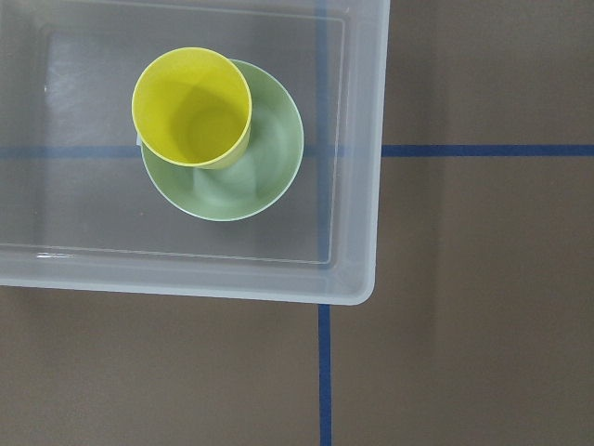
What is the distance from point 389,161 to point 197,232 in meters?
0.174

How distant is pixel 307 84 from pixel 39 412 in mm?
356

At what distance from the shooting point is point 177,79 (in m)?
0.305

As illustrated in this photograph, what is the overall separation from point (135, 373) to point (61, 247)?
4.79 inches

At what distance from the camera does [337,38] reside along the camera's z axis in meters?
0.368

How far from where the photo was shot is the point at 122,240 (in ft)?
1.187

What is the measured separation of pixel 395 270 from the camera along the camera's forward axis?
0.370 metres

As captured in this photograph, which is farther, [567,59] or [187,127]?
[567,59]

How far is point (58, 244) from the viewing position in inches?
14.17

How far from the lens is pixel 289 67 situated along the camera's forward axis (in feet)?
1.205

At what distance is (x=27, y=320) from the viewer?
359 mm

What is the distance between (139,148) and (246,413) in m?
0.241

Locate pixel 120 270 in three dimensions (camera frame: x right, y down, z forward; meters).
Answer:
(-0.133, 0.034, 0.324)

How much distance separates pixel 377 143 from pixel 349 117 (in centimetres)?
9.4

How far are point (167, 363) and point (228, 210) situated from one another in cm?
14.0

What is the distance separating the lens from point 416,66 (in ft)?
1.216

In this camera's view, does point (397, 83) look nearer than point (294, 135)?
No

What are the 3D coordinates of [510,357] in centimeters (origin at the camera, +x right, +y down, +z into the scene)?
(18.4, 11.4, 37.3)

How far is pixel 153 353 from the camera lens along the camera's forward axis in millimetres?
362

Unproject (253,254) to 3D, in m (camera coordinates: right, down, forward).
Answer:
(-0.037, 0.024, 0.366)
